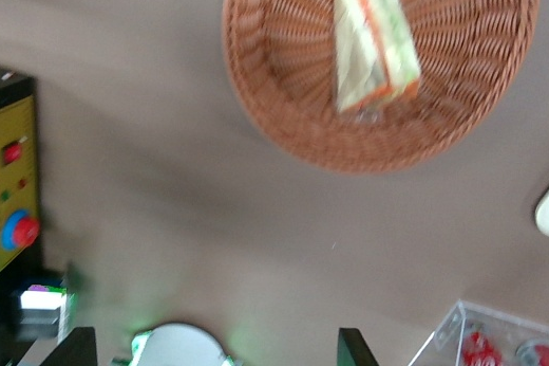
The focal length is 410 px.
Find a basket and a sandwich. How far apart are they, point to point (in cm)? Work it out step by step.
Basket: at (270, 101), depth: about 47.0 cm
Sandwich: at (376, 34), depth: about 35.7 cm
Gap in the image plane: about 9.3 cm
Depth gap = 47.0 - 35.7 = 11.3 cm
Total distance = sqrt(gap in the image plane^2 + depth gap^2) = sqrt(9.3^2 + 11.3^2) = 14.6 cm
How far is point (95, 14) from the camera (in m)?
0.479
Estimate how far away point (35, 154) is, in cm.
57.3
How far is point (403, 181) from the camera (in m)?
0.522
